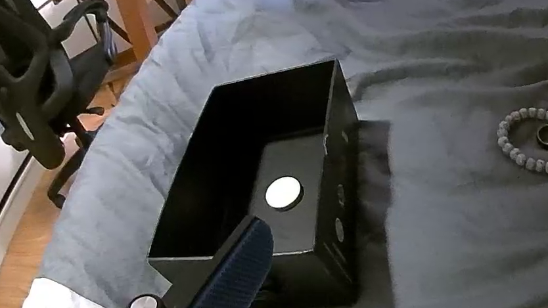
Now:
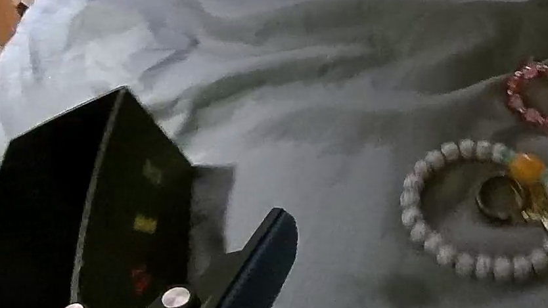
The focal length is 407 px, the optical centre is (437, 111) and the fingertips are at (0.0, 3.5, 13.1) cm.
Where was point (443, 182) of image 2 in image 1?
[519, 127]
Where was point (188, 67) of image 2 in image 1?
[349, 64]
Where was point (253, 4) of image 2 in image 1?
[390, 30]
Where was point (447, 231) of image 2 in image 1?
[521, 149]
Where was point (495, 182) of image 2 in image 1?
[546, 129]
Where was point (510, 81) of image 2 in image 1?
out of view
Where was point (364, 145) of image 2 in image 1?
[475, 110]
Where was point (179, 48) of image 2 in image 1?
[338, 52]
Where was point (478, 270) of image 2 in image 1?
[537, 168]
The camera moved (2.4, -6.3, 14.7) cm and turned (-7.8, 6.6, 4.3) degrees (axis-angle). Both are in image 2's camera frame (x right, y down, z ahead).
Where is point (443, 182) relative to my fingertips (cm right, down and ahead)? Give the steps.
Match in image 1: (519, 127)
Lens distortion: small
With the camera's turn undone = (519, 127) rotated by (7.8, -6.6, -4.3) degrees = (470, 67)
Shift in y = 67 - 182 = -115 px
Pixels from centre = 67 - 111 = -44 px
Depth = (focal length × move down - pixels from centre × move ahead) / shift = (407 × (-6.3) - (-44) × 14.7) / (-115) = (-2564.1 - (-646.8)) / (-115) = -1917.3 / (-115) = 16.7 cm
Right of the camera = (x - centre x) × depth / focal length = (443 - 437) × 16.7 / 407 = 0.2 cm
Down from the camera = (y - centre y) × depth / focal length = (182 - 111) × 16.7 / 407 = 2.9 cm
From the fingertips = (right, down, depth) - fingertips = (0.2, 2.9, 16.7) - (0.0, 3.5, 13.1) = (0.2, -0.6, 3.6) cm
Would the fingertips close on that exact spot? no
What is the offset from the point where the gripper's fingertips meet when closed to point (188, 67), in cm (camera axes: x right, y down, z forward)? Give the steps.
Match in image 1: (349, 64)
Lens distortion: too large to triangulate
Depth ≈ 22.8 cm
Right of the camera ≈ -16.2 cm
Down from the camera ≈ -2.9 cm
From the fingertips = (right, down, depth) - fingertips = (-16.2, -2.9, 22.8) - (0.0, 3.5, 13.1) = (-16.2, -6.4, 9.7) cm
Would the fingertips close on that exact spot? no
